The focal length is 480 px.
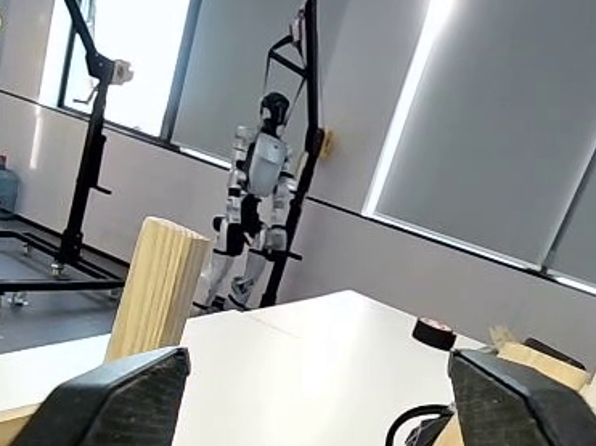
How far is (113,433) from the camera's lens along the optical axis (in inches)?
2.62

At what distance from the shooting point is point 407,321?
3.998 ft

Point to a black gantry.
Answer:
(306,79)

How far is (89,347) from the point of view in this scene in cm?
57.9

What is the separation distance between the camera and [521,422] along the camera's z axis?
0.064 metres

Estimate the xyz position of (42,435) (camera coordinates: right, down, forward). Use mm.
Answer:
(-33, 27, 61)

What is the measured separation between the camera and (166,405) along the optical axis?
0.284 ft

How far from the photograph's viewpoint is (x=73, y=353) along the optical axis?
0.555 metres

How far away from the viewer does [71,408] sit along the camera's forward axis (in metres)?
0.065

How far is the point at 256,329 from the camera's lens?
0.807 metres
